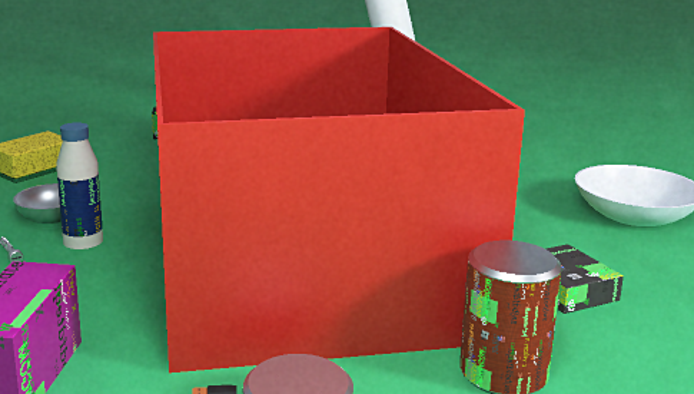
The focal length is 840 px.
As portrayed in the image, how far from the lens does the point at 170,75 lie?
3.341ft

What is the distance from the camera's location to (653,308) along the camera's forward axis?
33.65 inches

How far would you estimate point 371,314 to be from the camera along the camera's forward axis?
0.74 m

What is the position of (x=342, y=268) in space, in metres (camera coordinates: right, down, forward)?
(-0.004, 0.060, 0.718)

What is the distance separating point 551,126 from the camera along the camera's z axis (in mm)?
1442

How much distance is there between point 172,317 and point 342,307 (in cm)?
14.5

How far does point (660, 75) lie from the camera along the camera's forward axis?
6.001 ft

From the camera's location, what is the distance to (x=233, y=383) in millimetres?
707

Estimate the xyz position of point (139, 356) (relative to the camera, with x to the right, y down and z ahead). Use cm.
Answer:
(-18.3, 14.0, 73.9)

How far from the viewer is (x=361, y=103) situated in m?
1.09

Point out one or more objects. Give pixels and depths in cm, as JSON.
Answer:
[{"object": "USB stick", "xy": [215, 393], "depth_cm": 67.9}, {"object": "box", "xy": [12, 343], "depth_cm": 61.5}, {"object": "sponge", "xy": [26, 156], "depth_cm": 112.4}, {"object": "bowl", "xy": [39, 199], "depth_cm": 103.5}]

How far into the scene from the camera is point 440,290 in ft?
2.45

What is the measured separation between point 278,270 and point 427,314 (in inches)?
5.63

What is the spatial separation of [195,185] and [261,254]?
82 millimetres
